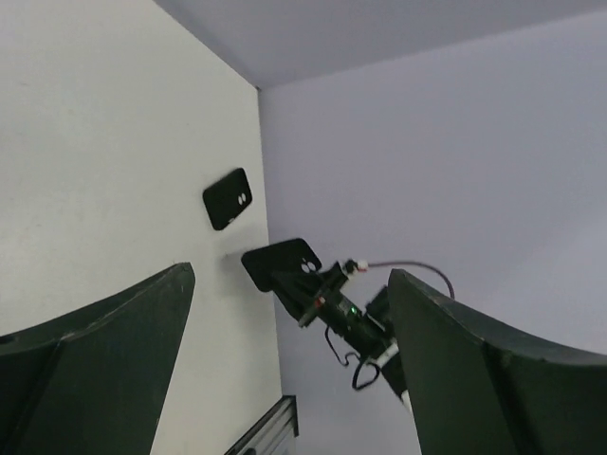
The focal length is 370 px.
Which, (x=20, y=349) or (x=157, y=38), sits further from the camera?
(x=157, y=38)

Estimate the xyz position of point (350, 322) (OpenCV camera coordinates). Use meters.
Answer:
(0.076, 0.141, 0.578)

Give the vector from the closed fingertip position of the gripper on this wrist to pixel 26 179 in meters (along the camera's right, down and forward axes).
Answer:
(-0.251, -0.065, 0.193)

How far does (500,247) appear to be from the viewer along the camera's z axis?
2.468 ft

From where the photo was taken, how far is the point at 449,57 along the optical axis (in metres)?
0.77

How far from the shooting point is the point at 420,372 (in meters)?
0.11

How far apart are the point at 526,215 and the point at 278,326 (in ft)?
1.92

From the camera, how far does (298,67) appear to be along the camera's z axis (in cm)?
81.2

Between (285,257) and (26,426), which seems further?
(285,257)

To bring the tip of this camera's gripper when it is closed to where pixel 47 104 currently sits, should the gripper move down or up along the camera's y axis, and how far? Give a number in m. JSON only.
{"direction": "up", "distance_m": 0.144}

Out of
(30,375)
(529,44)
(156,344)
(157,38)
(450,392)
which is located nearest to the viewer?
(30,375)

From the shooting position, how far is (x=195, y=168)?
60.0 cm

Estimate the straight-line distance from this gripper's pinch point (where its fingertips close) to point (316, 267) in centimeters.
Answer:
52.2

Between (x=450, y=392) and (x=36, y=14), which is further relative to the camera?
(x=36, y=14)

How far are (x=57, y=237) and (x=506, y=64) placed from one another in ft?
2.71

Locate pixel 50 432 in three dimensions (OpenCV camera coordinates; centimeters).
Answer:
(-4.8, 3.9, 7.1)

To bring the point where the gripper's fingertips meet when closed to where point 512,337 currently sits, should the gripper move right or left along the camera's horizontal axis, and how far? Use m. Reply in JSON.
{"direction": "right", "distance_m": 0.050}

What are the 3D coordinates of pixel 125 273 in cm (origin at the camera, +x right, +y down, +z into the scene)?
(-20.9, 5.0, 44.2)

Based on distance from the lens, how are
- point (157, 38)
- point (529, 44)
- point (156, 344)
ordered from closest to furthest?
point (156, 344), point (157, 38), point (529, 44)

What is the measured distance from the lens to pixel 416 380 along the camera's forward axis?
0.365ft

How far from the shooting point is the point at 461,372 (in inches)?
3.15

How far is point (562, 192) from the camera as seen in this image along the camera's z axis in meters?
0.72

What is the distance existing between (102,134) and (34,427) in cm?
43.3

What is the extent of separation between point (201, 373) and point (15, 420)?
0.54m

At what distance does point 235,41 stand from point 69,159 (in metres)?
0.43

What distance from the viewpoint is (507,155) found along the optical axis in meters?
0.74

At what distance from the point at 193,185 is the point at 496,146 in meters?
0.60
